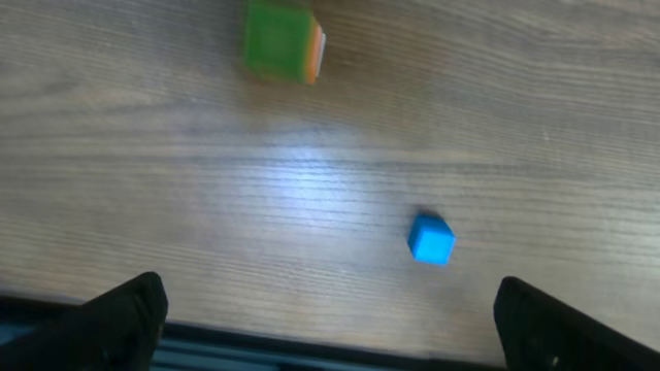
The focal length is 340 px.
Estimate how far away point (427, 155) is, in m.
0.26
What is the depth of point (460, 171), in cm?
26.0
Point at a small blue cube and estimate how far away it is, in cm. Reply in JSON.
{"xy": [432, 239], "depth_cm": 25.0}
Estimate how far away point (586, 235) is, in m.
0.28
